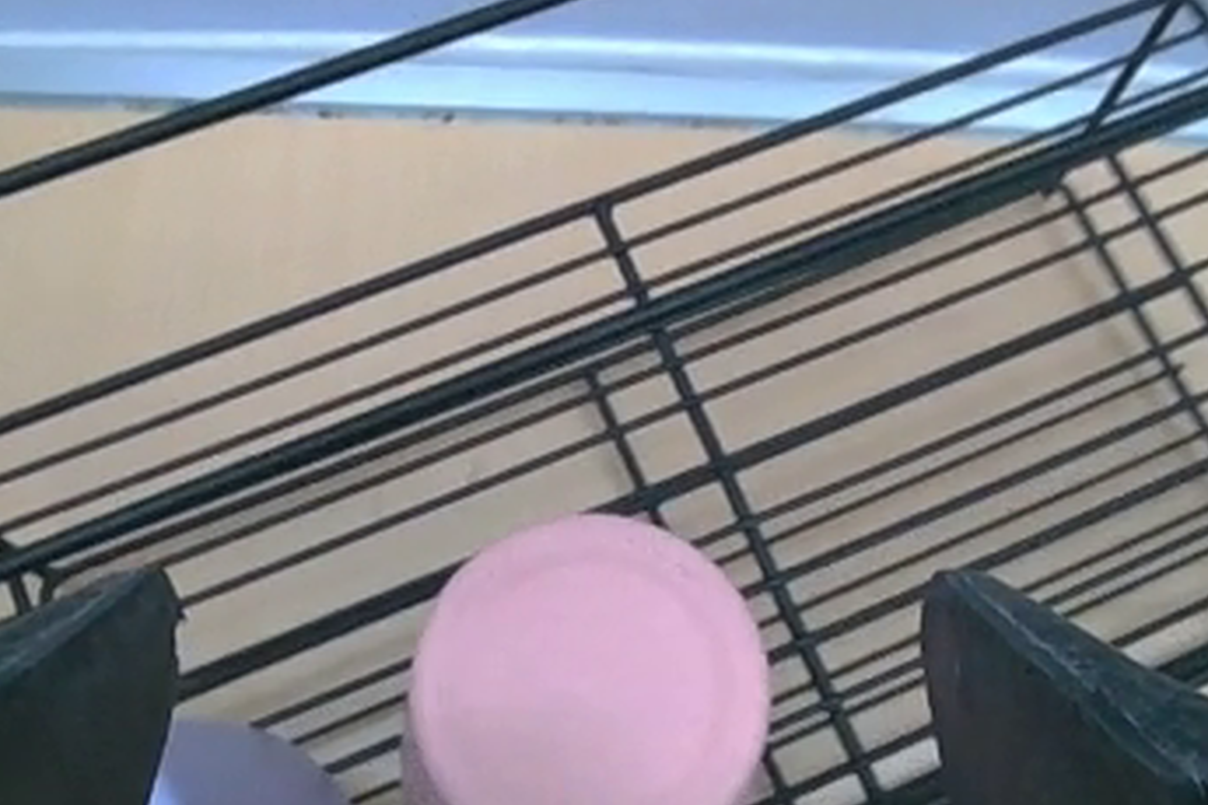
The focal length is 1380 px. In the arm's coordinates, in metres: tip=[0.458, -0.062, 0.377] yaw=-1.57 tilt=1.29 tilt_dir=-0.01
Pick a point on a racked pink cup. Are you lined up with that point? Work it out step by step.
Racked pink cup: pixel (586, 708)
Spot straight below the gripper: (537, 738)
Offset right in the image ≈ 0.008 m
Offset up in the image ≈ 0.005 m
Image right, in the arm's axes = (cos(yaw), sin(yaw)) = (cos(-1.57), sin(-1.57)) = (0.001, -1.000)
Image up, in the arm's axes = (-sin(yaw), cos(yaw)) = (1.000, 0.001)
Move = offset right × image right + offset up × image up = 0.008 × (0.001, -1.000) + 0.005 × (1.000, 0.001) = (0.005, -0.008) m
Target = tip + move = (0.458, -0.062) + (0.005, -0.008) = (0.463, -0.070) m
Length of the move = √(0.005² + (-0.008)²) = 0.009 m
Lined up (within 0.02 m)? 0.009 < 0.02, so yes
